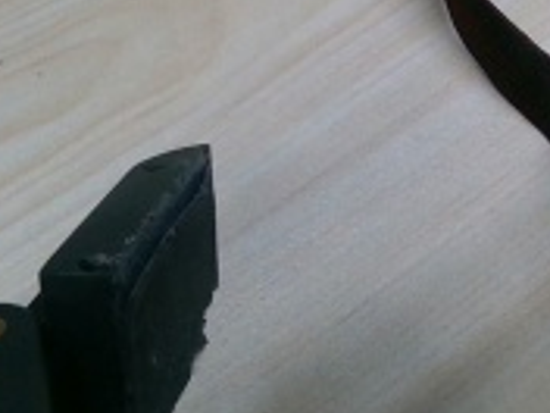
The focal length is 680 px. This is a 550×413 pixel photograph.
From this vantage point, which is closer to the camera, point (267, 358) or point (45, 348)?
point (45, 348)

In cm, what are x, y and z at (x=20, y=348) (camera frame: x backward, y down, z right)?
(-6.8, 1.3, -2.3)

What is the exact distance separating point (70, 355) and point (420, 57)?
11.5 centimetres

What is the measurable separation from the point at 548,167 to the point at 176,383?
9.6cm

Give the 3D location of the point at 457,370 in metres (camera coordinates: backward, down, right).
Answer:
(-0.128, 0.031, 0.035)

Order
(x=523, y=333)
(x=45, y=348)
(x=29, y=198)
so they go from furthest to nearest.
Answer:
1. (x=29, y=198)
2. (x=523, y=333)
3. (x=45, y=348)

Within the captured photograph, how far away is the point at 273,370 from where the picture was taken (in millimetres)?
133

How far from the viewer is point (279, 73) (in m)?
0.162

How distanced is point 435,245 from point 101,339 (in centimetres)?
8.5

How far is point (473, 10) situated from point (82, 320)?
4.85 inches

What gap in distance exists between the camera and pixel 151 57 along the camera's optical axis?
0.551ft

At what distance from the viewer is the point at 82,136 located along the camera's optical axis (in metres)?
0.160

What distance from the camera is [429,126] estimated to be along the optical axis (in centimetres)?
15.1

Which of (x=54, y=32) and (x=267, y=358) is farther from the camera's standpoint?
(x=54, y=32)

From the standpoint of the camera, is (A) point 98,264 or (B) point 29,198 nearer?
(A) point 98,264

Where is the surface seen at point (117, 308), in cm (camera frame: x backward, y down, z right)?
(-7.0, 1.0, -1.5)

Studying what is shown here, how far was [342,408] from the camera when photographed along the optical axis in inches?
5.05

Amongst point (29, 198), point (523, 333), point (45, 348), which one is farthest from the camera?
point (29, 198)

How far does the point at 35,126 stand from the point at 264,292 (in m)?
0.067

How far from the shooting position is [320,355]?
0.436 feet

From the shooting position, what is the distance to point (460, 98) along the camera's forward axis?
0.502 ft

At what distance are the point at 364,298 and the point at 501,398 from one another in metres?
0.032

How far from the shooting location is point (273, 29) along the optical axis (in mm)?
167
